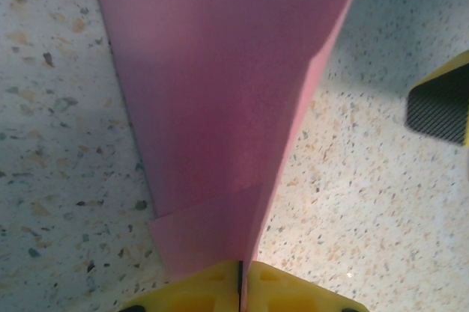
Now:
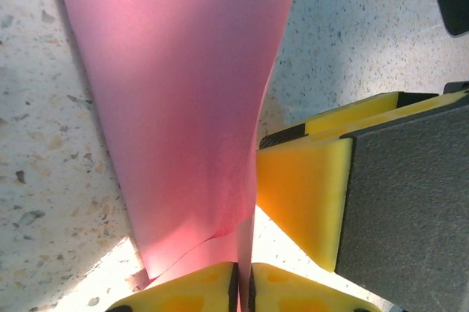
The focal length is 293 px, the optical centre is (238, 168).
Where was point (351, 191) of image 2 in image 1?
out of view
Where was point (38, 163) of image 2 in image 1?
[64, 46]
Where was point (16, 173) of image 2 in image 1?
[44, 55]
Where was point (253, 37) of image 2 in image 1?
out of view
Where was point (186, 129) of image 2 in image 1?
[215, 17]
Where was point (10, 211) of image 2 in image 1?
[43, 95]
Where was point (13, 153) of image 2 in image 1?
[38, 33]
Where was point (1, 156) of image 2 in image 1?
[27, 36]
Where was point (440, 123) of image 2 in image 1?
out of view
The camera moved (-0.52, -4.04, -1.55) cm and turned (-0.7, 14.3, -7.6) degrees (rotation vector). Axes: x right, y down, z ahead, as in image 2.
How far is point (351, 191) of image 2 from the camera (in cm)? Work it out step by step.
Same point in image 1: out of view, so can't triangulate
Depth ≈ 7.0 cm
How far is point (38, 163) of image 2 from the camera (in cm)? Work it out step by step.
Same point in image 1: (64, 46)
Lens distortion: small
Corrected for the turn = (64, 46) rotated by (0.7, -14.3, 7.6) degrees = (-32, -16)
Shift in y = -16 − 163 = -179 px
Pixels from centre = -16 − 168 = -184 px
Depth = (focal length × move down − pixels from centre × move ahead) ÷ shift = (293 × (-4.04) − (-184) × (-1.55)) ÷ (-179) = (-1183.72 − 285.2) ÷ (-179) = -1468.92 ÷ (-179) = 8.2 cm
